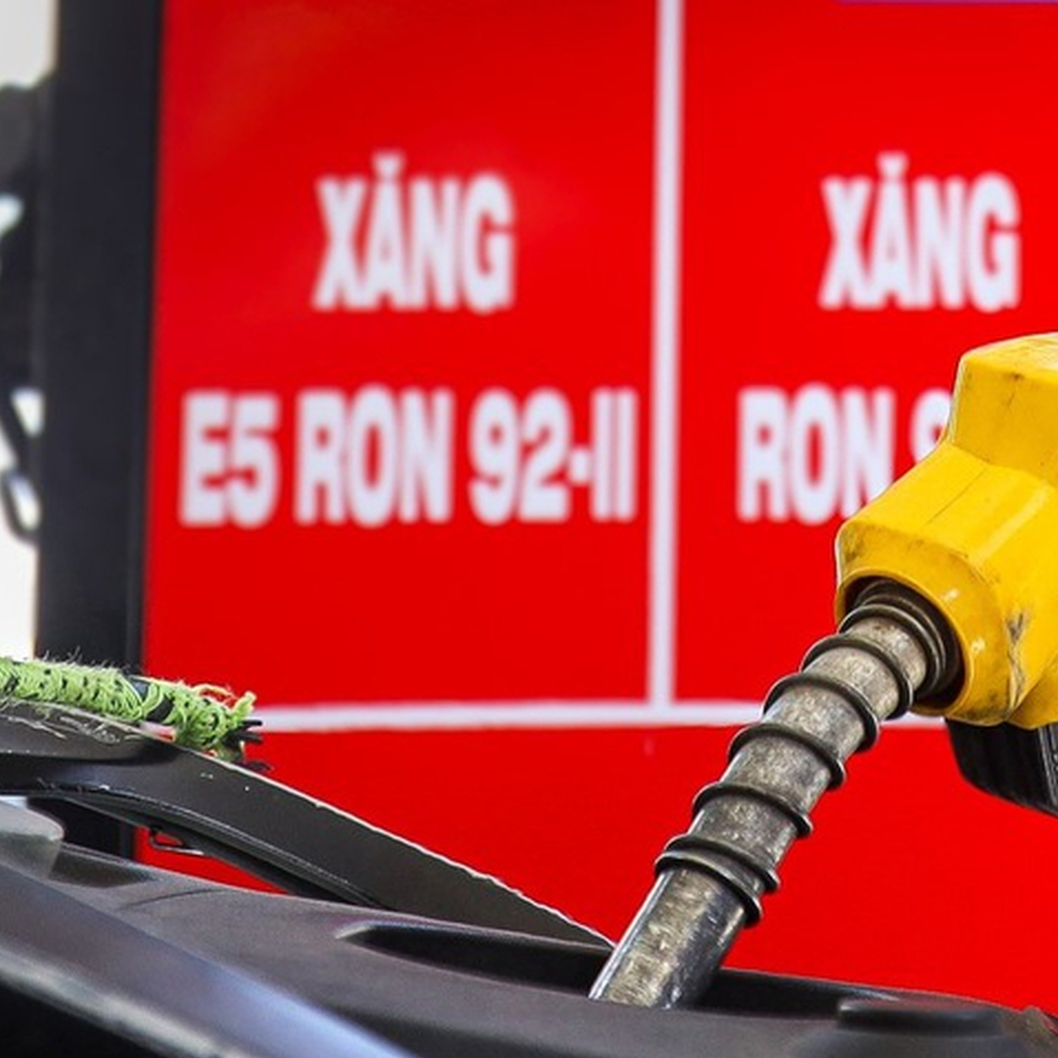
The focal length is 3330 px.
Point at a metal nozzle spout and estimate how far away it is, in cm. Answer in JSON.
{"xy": [775, 795], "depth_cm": 76.0}
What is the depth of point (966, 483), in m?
0.849
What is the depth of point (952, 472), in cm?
85.4
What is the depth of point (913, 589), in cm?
81.8
